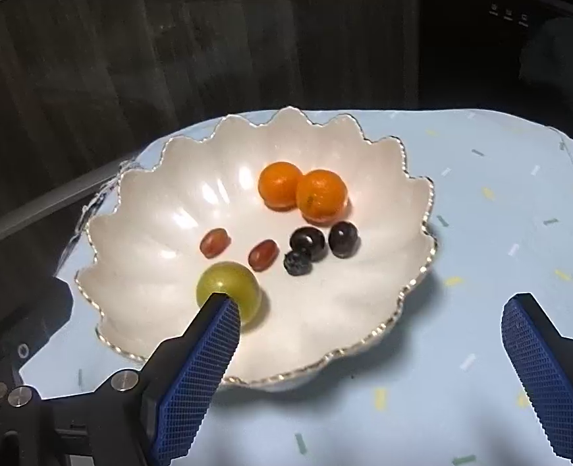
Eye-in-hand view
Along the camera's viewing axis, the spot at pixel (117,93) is 55 centimetres out.
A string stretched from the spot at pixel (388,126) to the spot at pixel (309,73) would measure 26 centimetres.
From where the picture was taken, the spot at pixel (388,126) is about 46 centimetres away.
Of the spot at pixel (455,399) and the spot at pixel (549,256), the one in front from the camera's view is the spot at pixel (455,399).
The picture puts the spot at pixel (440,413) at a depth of 23 centimetres.
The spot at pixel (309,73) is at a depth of 66 centimetres.
